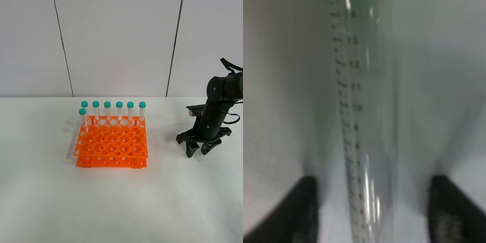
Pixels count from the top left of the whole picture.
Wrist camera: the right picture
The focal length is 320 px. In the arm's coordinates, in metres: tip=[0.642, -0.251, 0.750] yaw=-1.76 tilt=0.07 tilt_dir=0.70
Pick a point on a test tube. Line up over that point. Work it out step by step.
Test tube: pixel (362, 122)
Where the gripper would land: (369, 193)
Error right in the picture: about -0.003 m
Error up in the picture: about 0.029 m
Picture right, in the arm's axes = (cos(yaw), sin(yaw)) = (cos(-1.76), sin(-1.76)) = (-0.188, -0.982)
Picture up, in the arm's axes = (-sin(yaw), cos(yaw)) = (0.982, -0.188)
Move = error right * picture right + error up * picture up = -0.003 * (-0.188, -0.982) + 0.029 * (0.982, -0.188) = (0.029, -0.003) m
New position = tip + move = (0.642, -0.251) + (0.029, -0.003) = (0.671, -0.254) m
Distance to move = sqrt(0.029^2 + (-0.003)^2) = 0.029 m
Lined up already (within 0.02 m)? 0.029 >= 0.02, so no
